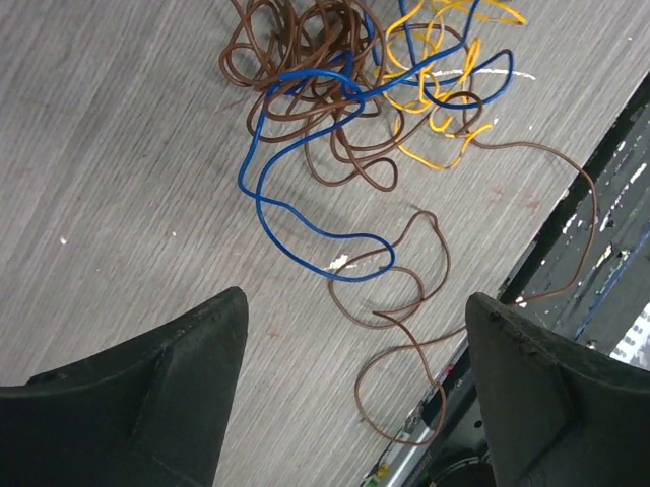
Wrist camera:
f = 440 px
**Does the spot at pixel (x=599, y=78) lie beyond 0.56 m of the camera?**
no

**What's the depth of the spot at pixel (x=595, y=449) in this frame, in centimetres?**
6.3 cm

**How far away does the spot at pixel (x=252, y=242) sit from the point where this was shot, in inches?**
8.7 in

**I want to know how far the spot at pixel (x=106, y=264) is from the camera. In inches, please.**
8.2 in

